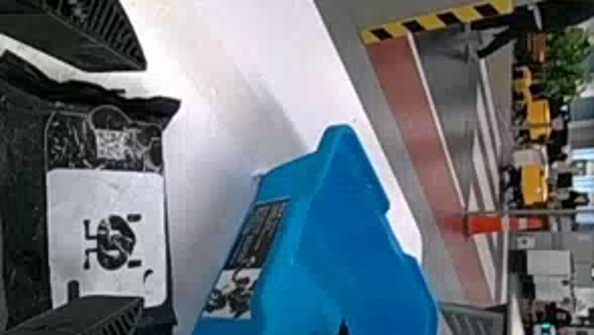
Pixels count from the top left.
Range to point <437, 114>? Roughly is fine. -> From the viewpoint of this photo, point <437, 114> is 4042 millimeters away.
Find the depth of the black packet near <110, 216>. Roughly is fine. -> Looking through the camera, the black packet near <110, 216> is about 202 millimeters away.
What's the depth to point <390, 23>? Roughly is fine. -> In camera coordinates, point <390, 23> has a depth of 2436 millimeters.
